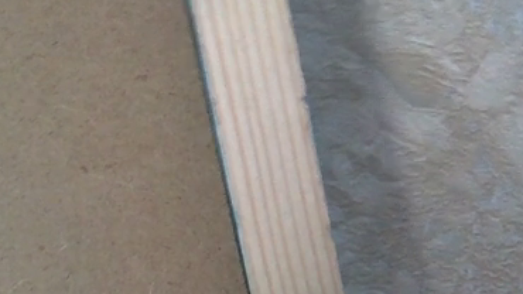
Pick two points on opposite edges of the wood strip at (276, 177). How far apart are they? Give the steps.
True span ~ 1.4 cm
Edge pixels: (228, 187), (318, 169)
Apparent span = sqrt((318 - 228)**2 + (187 - 169)**2) = 92 px
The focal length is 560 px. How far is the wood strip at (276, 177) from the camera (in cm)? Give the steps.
Distance = focal length * true span / apparent span = 560 * 1.4 / 92 = 8.5 cm
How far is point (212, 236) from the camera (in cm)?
10.2
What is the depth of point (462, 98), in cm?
10.6
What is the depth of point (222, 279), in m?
0.10
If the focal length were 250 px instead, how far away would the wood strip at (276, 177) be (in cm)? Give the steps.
Distance = focal length * true span / apparent span = 250 * 1.4 / 92 = 3.8 cm
